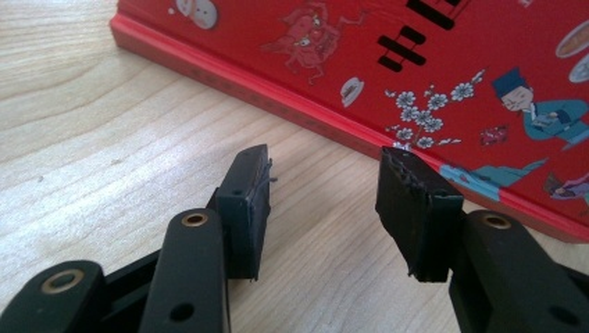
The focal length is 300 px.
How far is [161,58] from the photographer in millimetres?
110

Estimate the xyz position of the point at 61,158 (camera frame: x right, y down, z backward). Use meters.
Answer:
(-0.071, -0.002, -0.091)

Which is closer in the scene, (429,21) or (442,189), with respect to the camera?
(442,189)

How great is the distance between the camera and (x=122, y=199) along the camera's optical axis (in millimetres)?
93

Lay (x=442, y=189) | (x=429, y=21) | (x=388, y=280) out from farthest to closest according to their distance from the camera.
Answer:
(x=388, y=280), (x=429, y=21), (x=442, y=189)

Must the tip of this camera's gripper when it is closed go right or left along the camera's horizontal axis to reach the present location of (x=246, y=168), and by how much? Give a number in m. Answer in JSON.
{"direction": "left", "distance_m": 0.022}

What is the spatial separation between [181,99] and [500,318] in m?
0.111

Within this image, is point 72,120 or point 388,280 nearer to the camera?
point 72,120

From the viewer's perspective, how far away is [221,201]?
65mm

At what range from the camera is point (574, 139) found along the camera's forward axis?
117mm

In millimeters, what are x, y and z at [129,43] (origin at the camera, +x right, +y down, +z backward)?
(-59, -44, -107)

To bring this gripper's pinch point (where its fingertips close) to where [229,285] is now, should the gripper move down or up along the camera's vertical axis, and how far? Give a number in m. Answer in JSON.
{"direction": "down", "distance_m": 0.036}

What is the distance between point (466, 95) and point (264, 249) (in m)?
0.092

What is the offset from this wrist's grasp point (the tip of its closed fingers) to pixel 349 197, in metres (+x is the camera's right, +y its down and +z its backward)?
(0.013, 0.011, -0.014)

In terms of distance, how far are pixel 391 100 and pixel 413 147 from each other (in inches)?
1.07

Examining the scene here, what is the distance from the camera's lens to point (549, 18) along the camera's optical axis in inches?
3.45

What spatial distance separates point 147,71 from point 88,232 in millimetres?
60

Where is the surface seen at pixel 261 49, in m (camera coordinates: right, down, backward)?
(-0.012, -0.042, -0.107)

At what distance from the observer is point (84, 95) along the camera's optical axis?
0.326ft

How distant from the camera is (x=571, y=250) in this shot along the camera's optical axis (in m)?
0.166

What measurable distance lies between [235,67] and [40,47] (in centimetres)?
6.4

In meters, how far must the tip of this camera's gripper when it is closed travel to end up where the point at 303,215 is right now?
0.018

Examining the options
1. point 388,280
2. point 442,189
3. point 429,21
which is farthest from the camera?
point 388,280

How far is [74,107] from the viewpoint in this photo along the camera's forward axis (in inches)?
3.82

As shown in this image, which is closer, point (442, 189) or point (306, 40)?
point (442, 189)

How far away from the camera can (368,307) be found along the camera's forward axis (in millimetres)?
111
